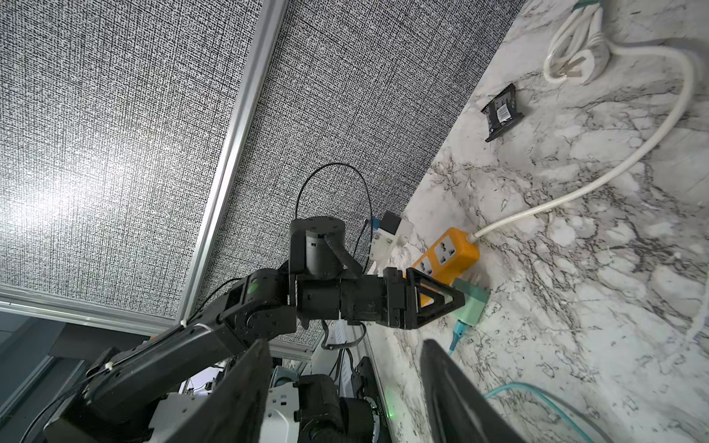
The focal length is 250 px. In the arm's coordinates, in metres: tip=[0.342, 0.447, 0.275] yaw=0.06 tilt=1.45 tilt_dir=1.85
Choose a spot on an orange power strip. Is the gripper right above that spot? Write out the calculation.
Orange power strip: pixel (451, 256)
Going straight down, the gripper lands at: (667, 437)
Offset right in the image ≈ -0.083 m
Offset up in the image ≈ 0.202 m
Image right, in the arm's axes = (cos(yaw), sin(yaw)) = (cos(0.06), sin(0.06)) = (0.998, 0.060)
Image up, in the arm's axes = (-sin(yaw), cos(yaw)) = (-0.060, 0.998)
Move = offset right · image right + offset up · image up = -0.083 · (0.998, 0.060) + 0.202 · (-0.060, 0.998) = (-0.095, 0.197) m
Target = tip + move = (0.342, 0.447) + (-0.095, 0.197) = (0.247, 0.644) m
Distance to move = √((-0.095)² + 0.197²) = 0.219 m
Lined up (within 0.02 m)? 0.219 ≥ 0.02, so no
